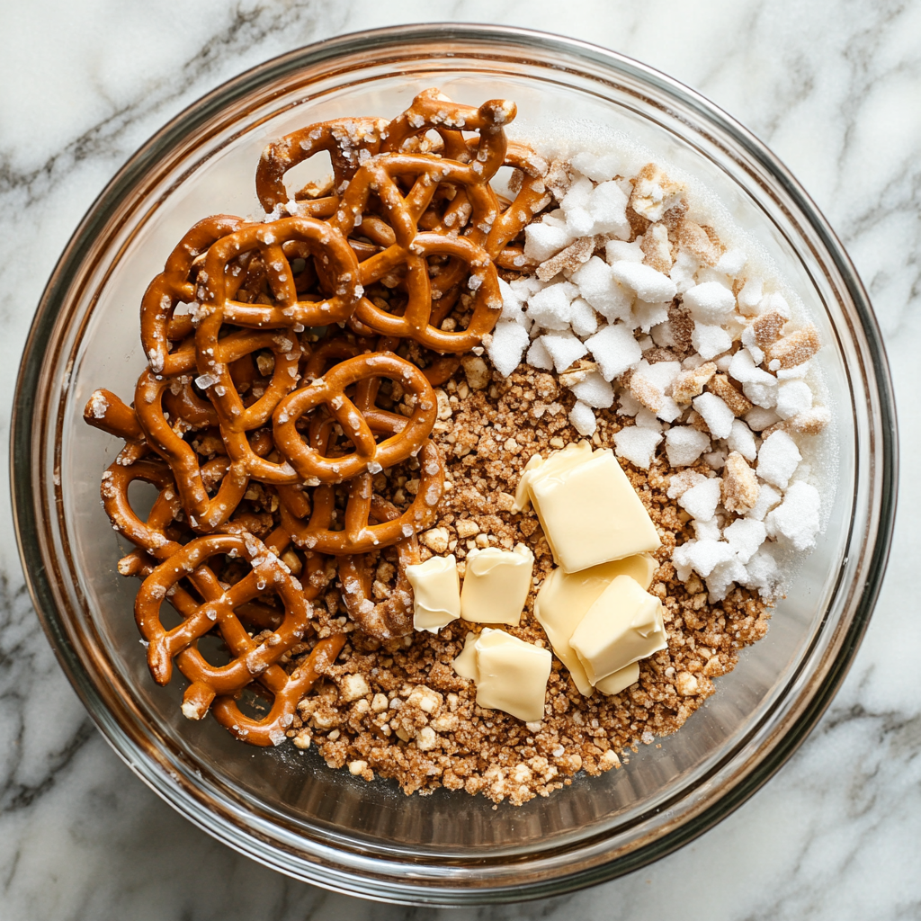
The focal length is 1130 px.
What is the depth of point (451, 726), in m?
0.289
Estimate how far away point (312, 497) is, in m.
0.286
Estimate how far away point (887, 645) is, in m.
0.322
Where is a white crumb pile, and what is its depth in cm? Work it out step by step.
Position in the image: (676, 362)
Edges: (550, 164), (794, 554)
Span in pixels = sqrt((794 - 550)**2 + (554 - 164)**2) = 460 px
Actual span ~ 11.6 cm
Distance = focal length * actual span / span in pixels = 1130 * 11.6 / 460 = 28.5 cm
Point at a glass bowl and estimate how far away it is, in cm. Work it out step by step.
Position in the image: (302, 785)
Edges: (219, 89), (644, 863)
Span in pixels = sqrt((644 - 219)**2 + (863 - 89)**2) = 883 px
Actual span ~ 22.8 cm
Distance = focal length * actual span / span in pixels = 1130 * 22.8 / 883 = 29.2 cm
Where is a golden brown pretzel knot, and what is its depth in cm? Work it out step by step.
Position in the image: (424, 247)
Edges: (396, 154), (457, 351)
Span in pixels = sqrt((457 - 396)**2 + (351 - 154)**2) = 206 px
Actual span ~ 5.0 cm
Distance = focal length * actual span / span in pixels = 1130 * 5.0 / 206 = 27.4 cm
